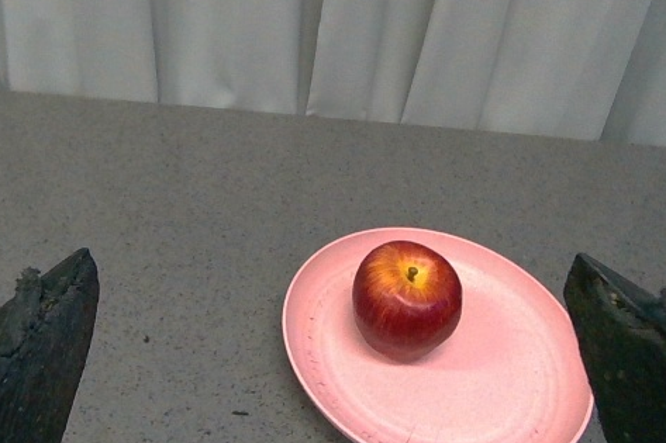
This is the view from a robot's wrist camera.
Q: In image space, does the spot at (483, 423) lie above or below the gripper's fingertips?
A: Below.
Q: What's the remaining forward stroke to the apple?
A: Around 216 millimetres.
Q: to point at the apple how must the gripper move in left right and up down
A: Right by 82 millimetres, then down by 203 millimetres.
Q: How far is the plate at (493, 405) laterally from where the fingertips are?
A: Right by 144 millimetres.
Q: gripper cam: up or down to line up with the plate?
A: Down.
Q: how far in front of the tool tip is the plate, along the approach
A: Around 178 millimetres.
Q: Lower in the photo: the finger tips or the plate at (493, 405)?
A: The plate at (493, 405).
